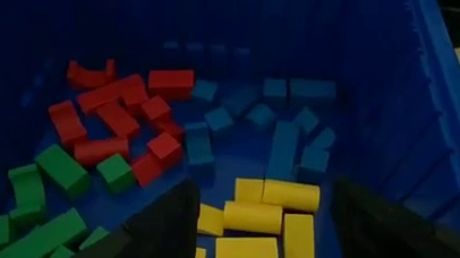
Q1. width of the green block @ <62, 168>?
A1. Approximately 3.0 centimeters.

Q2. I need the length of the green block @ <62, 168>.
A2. Approximately 6.7 centimeters.

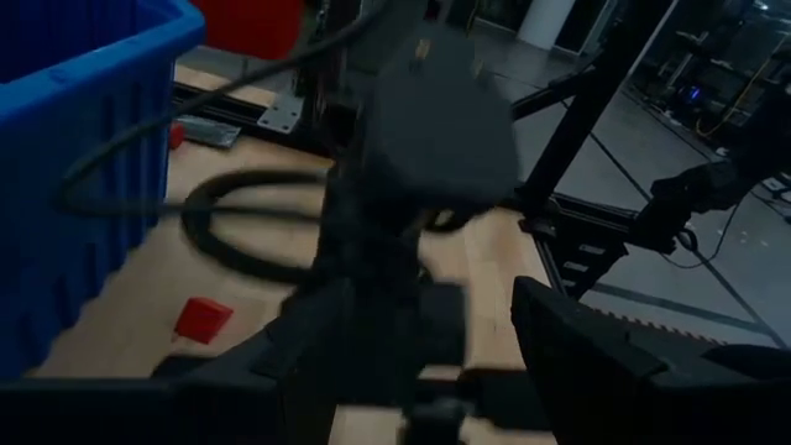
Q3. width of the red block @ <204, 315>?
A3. Approximately 3.4 centimeters.

